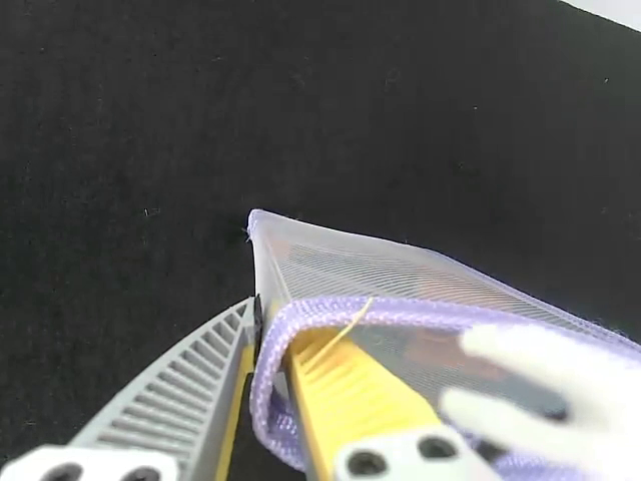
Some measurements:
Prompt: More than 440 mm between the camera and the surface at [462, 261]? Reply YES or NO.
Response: NO

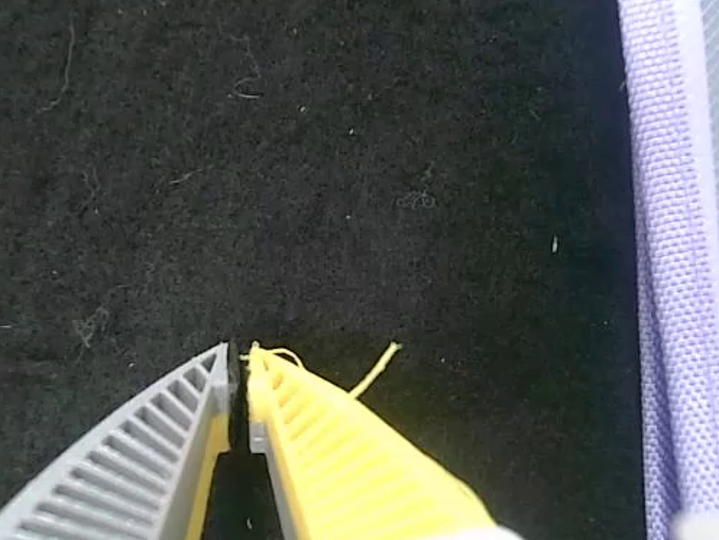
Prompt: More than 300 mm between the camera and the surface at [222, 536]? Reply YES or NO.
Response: NO

